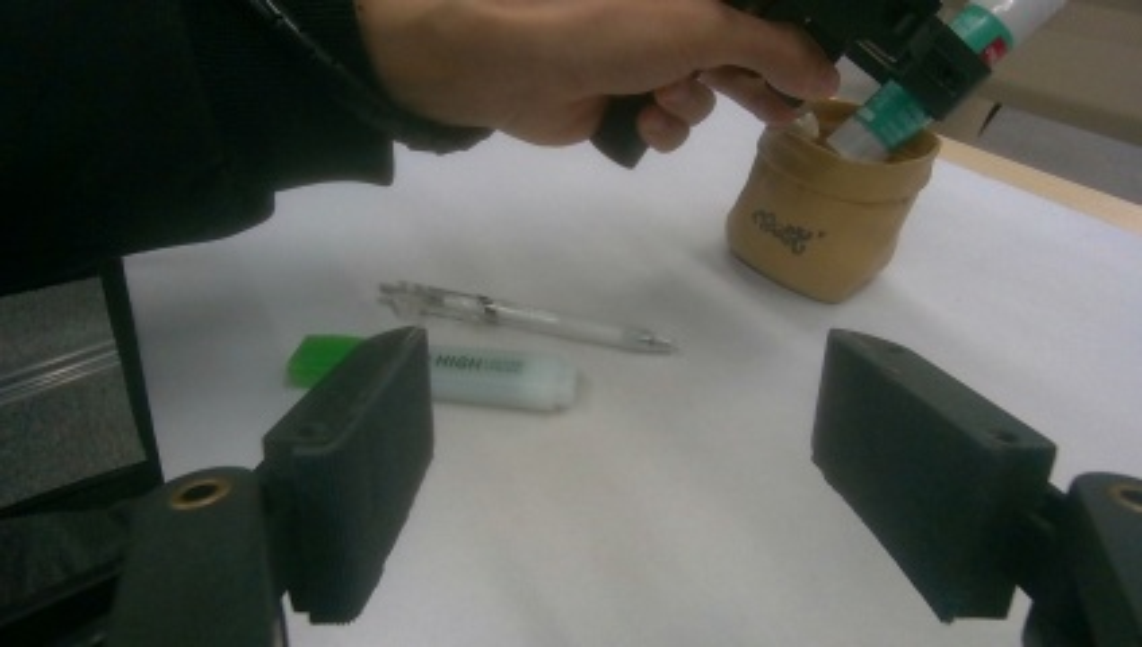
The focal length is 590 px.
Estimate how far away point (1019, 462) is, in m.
0.07
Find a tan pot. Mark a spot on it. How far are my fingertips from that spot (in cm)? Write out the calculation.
Where the fingertips would meet: at (616, 358), depth: about 11.2 cm
Tan pot: at (820, 214), depth: about 26.8 cm
Ahead = object depth - fingertip depth = 26.8 - 11.2 = 15.6 cm
Right of the fingertips: about 10.6 cm
Down from the fingertips: about -5.7 cm
Straight-line distance = sqrt(ahead^2 + right^2 + down^2) = sqrt(15.6^2 + 10.6^2 + (-5.7)^2) = 19.7 cm
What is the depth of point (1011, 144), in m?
2.04
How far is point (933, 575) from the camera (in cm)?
7.5
